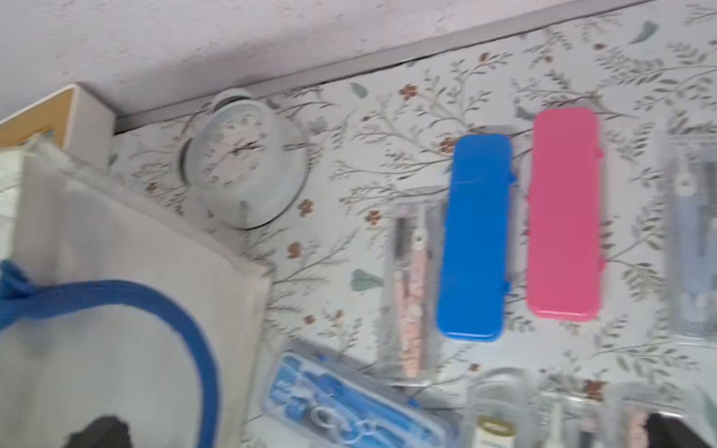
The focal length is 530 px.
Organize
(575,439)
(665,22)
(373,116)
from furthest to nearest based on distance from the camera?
(373,116) → (665,22) → (575,439)

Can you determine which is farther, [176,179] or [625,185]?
[176,179]

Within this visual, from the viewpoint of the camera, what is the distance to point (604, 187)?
40.3 cm

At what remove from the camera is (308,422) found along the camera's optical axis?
1.401ft

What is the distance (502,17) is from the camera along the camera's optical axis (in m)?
0.54

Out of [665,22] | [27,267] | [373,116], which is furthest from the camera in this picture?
[373,116]

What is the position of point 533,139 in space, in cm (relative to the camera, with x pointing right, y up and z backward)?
(14.5, 6.7, -42.6)

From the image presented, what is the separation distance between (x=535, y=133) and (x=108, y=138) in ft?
1.73

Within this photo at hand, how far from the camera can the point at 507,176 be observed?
0.43 m

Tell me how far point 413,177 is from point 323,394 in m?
0.19

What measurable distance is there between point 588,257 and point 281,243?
277 mm

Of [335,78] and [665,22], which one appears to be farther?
[335,78]

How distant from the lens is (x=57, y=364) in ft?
0.97

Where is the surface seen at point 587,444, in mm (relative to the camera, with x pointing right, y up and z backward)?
(146, -128, -347)

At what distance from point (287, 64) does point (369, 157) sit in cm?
19.2

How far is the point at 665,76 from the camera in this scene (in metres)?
0.41

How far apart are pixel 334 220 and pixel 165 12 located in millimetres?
290

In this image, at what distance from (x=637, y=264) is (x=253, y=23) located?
0.44 meters

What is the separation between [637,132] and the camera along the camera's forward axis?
0.41 metres

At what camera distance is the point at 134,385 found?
0.34 meters

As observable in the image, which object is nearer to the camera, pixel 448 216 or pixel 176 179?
pixel 448 216

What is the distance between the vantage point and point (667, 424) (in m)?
0.09

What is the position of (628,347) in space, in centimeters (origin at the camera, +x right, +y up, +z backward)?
(18.2, -7.6, -35.8)
